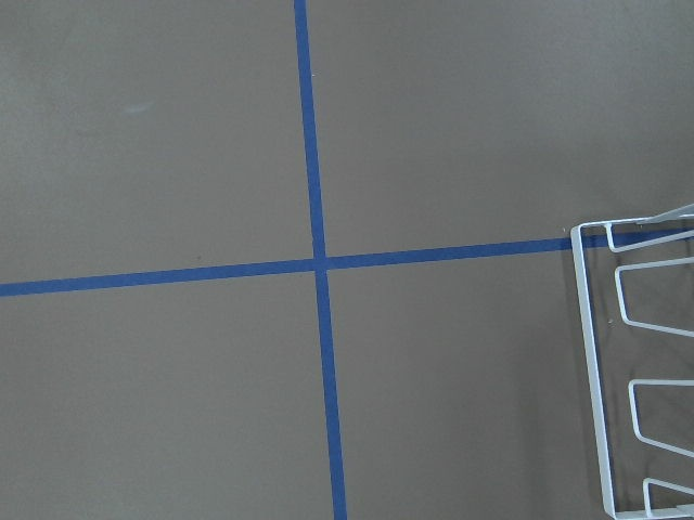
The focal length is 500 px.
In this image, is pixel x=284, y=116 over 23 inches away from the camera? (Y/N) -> N
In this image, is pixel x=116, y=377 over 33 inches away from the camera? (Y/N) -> N
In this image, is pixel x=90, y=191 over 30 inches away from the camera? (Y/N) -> N
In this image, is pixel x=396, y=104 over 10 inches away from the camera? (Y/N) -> Y
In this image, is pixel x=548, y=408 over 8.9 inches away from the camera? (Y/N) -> Y
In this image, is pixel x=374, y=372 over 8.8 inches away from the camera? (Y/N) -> Y
